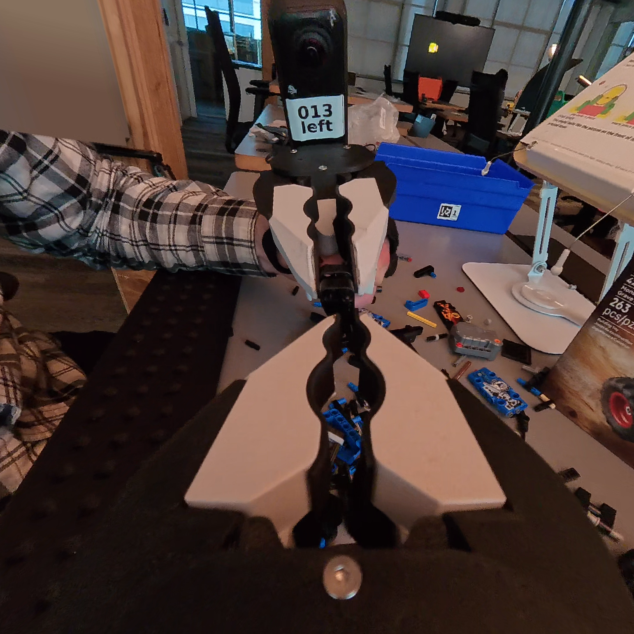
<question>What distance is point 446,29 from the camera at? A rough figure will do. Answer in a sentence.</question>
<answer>The depth of point 446,29 is 507 centimetres.</answer>
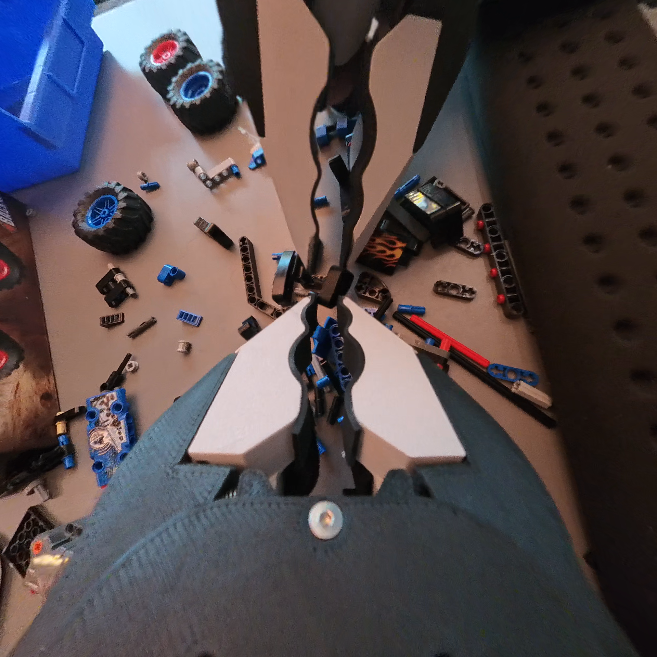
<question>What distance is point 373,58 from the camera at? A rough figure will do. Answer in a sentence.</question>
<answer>The depth of point 373,58 is 10 centimetres.</answer>
